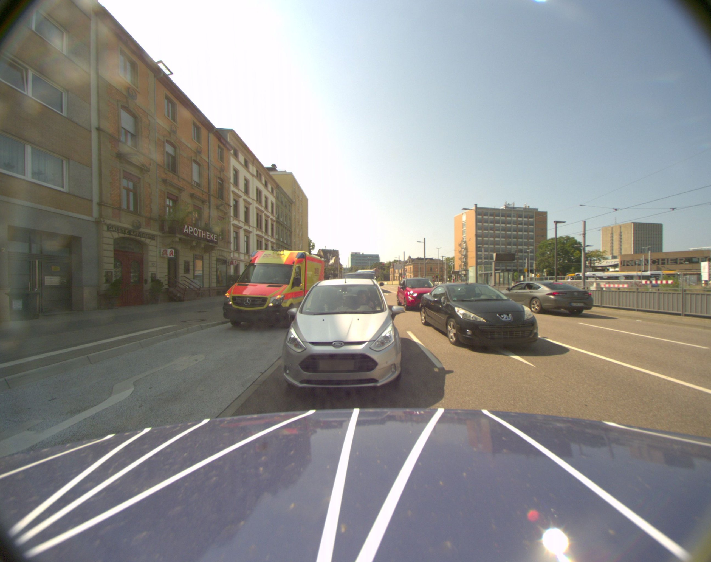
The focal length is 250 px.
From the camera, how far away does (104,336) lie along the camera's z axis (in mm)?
6867

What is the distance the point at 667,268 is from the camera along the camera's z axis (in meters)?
56.1

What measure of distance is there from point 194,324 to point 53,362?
4441 mm

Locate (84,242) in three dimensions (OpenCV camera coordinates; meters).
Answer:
(-13.19, -2.01, 12.08)

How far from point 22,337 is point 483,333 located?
1167 centimetres

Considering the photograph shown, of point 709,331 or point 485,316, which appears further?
point 709,331

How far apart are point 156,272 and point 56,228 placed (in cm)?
536

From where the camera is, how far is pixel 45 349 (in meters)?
5.52

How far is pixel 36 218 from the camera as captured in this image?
10.3m

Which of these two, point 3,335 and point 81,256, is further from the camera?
point 81,256

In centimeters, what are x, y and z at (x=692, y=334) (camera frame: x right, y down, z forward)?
(1008, 152, 750)

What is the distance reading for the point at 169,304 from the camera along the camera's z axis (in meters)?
16.3

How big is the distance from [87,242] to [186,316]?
651cm

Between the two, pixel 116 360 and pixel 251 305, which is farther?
pixel 251 305

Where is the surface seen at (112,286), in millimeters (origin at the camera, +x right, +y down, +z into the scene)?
(-12628, 129, 12873)

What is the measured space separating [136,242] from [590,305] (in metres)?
22.4

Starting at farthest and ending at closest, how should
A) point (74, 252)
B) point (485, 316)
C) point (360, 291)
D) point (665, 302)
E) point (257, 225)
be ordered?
1. point (257, 225)
2. point (74, 252)
3. point (665, 302)
4. point (485, 316)
5. point (360, 291)

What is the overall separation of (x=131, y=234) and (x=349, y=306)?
1551cm

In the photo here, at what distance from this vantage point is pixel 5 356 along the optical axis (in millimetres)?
5084

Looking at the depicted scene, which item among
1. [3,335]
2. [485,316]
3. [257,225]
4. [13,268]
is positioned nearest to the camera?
[485,316]

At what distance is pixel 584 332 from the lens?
295 inches

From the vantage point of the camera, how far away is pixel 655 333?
24.8ft

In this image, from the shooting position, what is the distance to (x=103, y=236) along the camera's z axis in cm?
1279
